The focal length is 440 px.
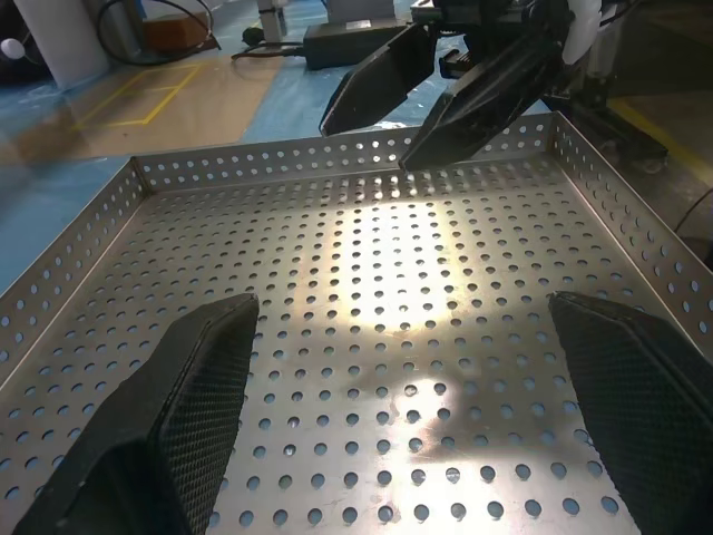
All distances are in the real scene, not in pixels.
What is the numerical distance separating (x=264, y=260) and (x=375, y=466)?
0.177 metres

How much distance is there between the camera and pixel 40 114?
66.9 centimetres

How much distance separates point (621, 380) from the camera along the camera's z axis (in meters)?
0.076

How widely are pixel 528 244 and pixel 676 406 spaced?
254 millimetres

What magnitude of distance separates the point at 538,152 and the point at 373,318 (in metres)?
0.250

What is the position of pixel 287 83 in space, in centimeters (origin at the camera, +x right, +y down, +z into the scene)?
(-10.2, -28.8, 66.5)

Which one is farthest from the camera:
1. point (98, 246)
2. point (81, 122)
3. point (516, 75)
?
point (81, 122)

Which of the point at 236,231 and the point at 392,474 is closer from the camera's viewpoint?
the point at 392,474

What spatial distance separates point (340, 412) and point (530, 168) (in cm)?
28.1

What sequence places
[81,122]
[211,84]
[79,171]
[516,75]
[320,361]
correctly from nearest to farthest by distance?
[516,75] < [320,361] < [79,171] < [81,122] < [211,84]

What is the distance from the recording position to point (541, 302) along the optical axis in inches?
10.18

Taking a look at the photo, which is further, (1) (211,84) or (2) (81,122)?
(1) (211,84)

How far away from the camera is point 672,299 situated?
0.240 metres

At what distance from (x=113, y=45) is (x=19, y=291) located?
75.2 centimetres

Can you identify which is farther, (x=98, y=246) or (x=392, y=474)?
(x=98, y=246)

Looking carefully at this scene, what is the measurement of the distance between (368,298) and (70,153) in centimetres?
46.8

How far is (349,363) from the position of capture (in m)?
0.240

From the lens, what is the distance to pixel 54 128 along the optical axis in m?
0.609

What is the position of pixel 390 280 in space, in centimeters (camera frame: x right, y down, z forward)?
(2.3, 0.6, 29.0)

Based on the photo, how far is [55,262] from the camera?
0.308m

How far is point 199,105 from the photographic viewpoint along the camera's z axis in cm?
62.4

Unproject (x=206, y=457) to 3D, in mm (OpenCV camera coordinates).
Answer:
(-24, 31, 72)

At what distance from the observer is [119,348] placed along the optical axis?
27.4 cm
